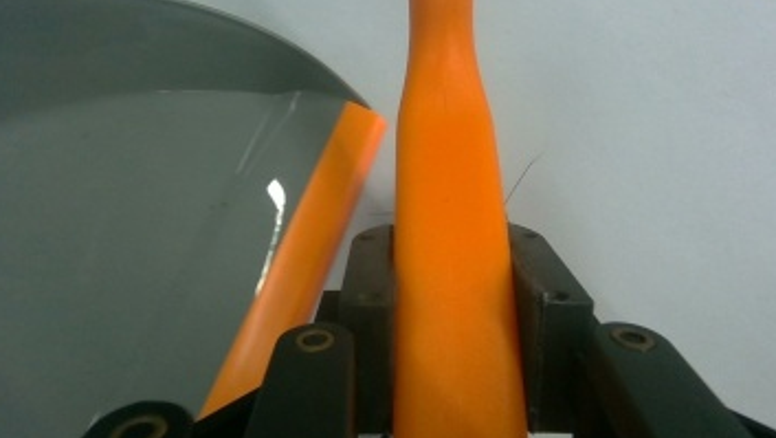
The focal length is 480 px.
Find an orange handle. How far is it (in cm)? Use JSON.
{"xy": [458, 419], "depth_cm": 7.5}
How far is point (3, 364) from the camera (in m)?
0.14
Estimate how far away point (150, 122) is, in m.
0.17
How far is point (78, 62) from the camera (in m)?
0.17
